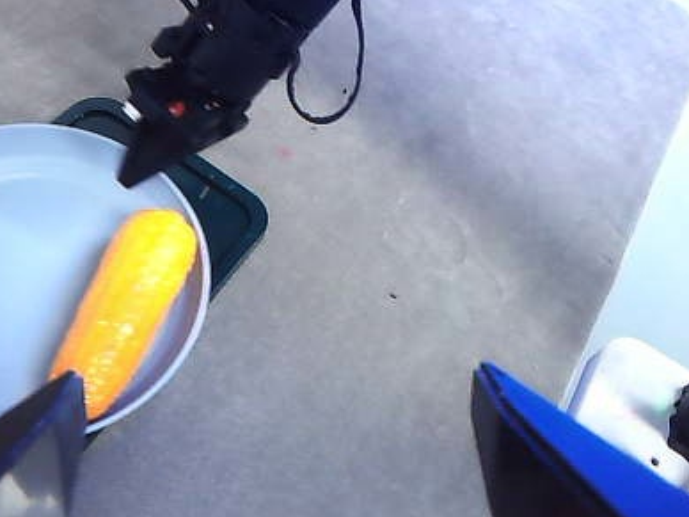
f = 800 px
Query: What's the lateral misalignment of the corn relative to the jaws (millimeters)?
Result: 79 to the left
Query: Along the approach direction, how far must the gripper still advance to reach the corn (millimeters)? Number only.
Result: 324
